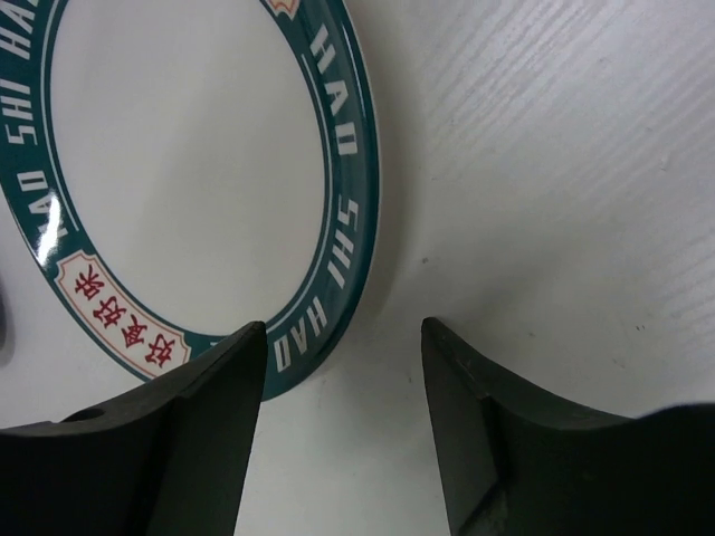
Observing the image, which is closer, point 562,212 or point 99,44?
point 562,212

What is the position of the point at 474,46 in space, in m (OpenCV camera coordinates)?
(0.031, -0.060, 0.117)

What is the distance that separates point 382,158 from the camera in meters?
0.140

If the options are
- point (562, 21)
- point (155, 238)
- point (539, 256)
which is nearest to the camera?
point (562, 21)

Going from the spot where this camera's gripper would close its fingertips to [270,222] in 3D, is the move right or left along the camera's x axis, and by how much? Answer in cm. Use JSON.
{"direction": "left", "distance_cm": 2.9}

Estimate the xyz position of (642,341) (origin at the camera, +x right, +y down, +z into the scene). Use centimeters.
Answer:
(7.9, 1.9, 12.1)

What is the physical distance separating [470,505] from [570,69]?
0.339ft

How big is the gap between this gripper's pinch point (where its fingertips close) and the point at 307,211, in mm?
43

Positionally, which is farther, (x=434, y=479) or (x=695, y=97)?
(x=434, y=479)

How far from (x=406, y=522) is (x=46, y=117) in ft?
0.787

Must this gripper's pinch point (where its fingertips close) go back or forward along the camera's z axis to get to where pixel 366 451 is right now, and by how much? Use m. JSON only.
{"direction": "forward", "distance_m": 0.035}

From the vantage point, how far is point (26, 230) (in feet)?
0.698

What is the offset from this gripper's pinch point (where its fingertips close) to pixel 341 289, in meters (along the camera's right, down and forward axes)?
(-0.001, -0.013, -0.009)

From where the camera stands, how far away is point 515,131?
0.119m

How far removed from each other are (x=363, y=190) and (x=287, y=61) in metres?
0.056

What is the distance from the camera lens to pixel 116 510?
61mm

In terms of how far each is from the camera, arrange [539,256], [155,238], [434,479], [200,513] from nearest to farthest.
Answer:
1. [200,513]
2. [539,256]
3. [434,479]
4. [155,238]

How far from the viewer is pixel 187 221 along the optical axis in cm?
19.0

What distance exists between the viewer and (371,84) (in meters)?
0.134

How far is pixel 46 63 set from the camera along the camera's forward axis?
0.613 feet

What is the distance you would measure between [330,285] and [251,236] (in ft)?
0.156

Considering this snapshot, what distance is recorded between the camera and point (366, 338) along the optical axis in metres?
0.165

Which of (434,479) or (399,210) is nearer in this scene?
(399,210)

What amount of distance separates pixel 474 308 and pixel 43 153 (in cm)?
20.7

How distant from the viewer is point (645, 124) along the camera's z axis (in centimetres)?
10.6

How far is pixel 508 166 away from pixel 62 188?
20.4cm

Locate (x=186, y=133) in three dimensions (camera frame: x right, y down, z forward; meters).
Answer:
(-0.069, -0.055, 0.174)
